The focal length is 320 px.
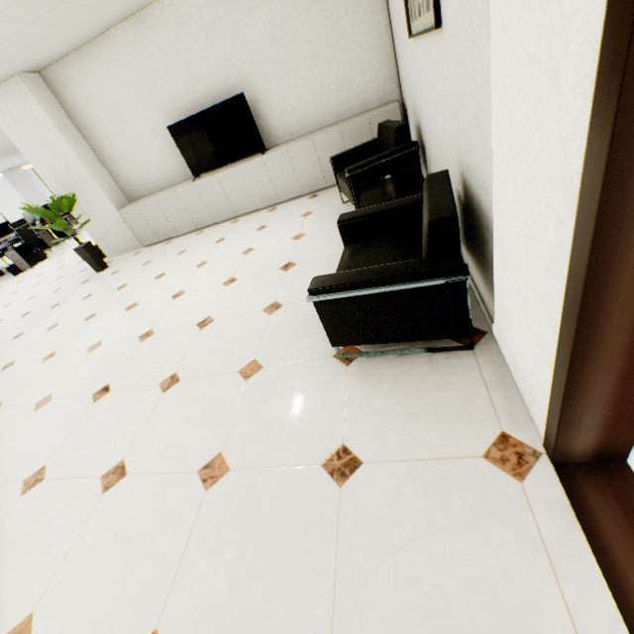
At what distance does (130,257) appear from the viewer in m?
6.29

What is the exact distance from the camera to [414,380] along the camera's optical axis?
5.89ft

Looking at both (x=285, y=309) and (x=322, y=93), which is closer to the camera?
(x=285, y=309)

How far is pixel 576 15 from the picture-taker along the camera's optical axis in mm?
640

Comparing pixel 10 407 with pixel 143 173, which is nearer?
pixel 10 407

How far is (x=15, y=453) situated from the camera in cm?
255

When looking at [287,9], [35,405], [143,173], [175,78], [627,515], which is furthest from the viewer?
[143,173]

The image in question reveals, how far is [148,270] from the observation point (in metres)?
5.16

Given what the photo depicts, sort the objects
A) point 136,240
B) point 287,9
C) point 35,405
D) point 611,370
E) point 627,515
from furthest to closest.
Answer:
1. point 136,240
2. point 287,9
3. point 35,405
4. point 627,515
5. point 611,370

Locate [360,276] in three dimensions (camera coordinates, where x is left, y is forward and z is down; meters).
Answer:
(-0.22, 1.65, -0.21)

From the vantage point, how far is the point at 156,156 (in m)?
5.74

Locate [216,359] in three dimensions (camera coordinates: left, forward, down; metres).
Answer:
(0.83, 2.61, 0.35)

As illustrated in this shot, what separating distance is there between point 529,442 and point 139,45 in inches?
266

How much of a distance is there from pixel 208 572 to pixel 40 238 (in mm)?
12556

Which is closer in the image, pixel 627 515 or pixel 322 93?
pixel 627 515

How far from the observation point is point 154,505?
5.72 ft

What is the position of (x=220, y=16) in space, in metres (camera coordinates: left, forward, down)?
(1.35, 4.44, -4.21)

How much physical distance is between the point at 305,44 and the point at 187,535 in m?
5.80

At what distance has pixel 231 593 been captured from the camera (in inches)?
51.1

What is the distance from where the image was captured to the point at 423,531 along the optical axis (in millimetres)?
1242

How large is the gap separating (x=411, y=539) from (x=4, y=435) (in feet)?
11.5

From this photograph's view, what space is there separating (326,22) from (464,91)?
4.14 meters

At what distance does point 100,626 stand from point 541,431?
2069mm
